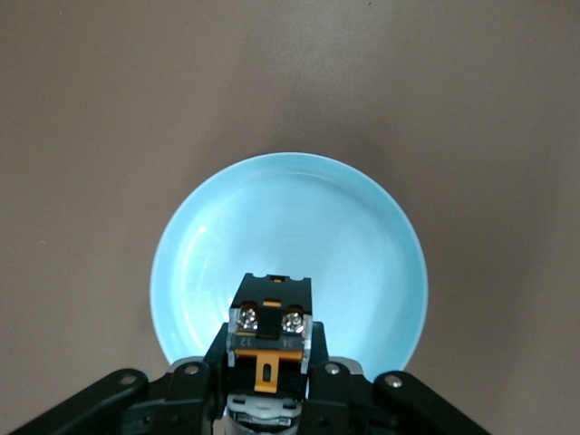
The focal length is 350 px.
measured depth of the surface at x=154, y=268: 0.233 m
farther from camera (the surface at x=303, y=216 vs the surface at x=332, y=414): the surface at x=303, y=216
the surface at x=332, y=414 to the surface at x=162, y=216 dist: 0.199 m
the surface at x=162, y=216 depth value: 0.251 m
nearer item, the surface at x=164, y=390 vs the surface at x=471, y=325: the surface at x=164, y=390
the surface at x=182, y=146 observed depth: 0.253 m
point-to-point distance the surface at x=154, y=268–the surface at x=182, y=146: 0.089 m
